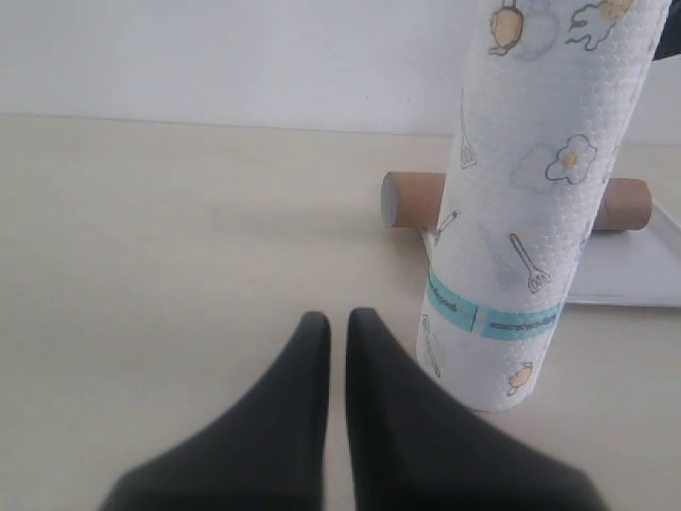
**Out of the roll @ (x=532, y=193) and the surface at (x=273, y=270), which one is the farther away? Don't guess: give "NOT_FOUND" if it isn't shown.**
The surface at (x=273, y=270).

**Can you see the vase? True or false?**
False.

**is the camera less than 4 in away from the surface at (x=472, y=426)
True or false?**
True.

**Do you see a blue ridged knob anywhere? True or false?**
False.

**How far into the scene is the surface at (x=343, y=259), counting from the camera?**
18 in.

